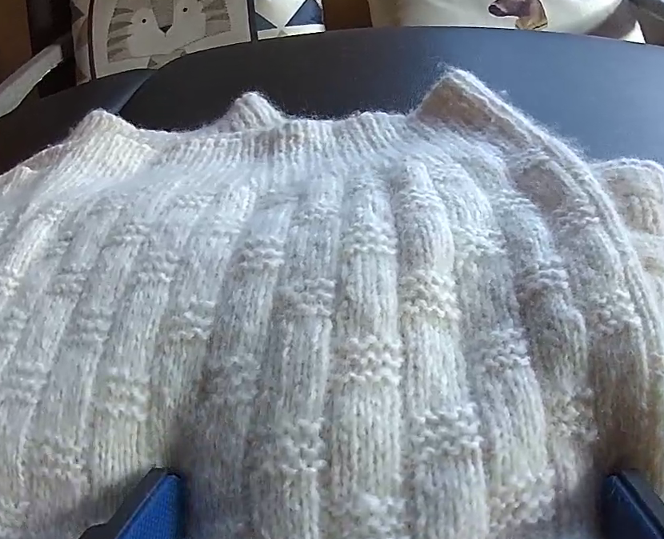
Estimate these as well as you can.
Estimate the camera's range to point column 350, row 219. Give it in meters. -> About 0.144 m.
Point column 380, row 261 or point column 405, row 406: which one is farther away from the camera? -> Point column 380, row 261.
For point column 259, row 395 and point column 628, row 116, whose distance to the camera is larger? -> Point column 628, row 116.
